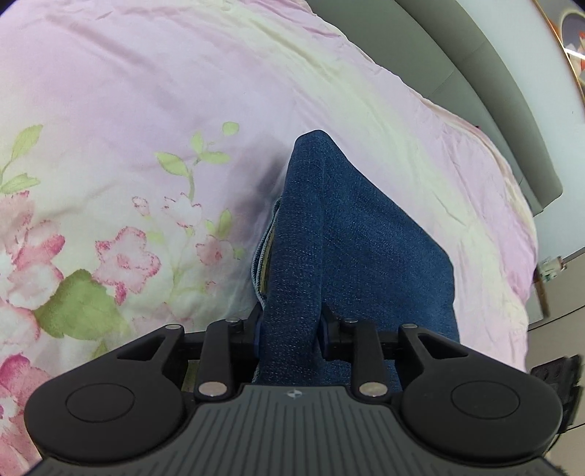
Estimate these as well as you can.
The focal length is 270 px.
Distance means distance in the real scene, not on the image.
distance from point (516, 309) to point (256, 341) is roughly 0.989 m
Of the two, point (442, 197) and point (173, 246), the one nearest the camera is point (173, 246).
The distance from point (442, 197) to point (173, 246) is 0.527 m.
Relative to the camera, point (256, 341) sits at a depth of 0.093 m.
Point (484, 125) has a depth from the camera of 0.881 m.
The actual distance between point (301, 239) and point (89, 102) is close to 0.148 m.
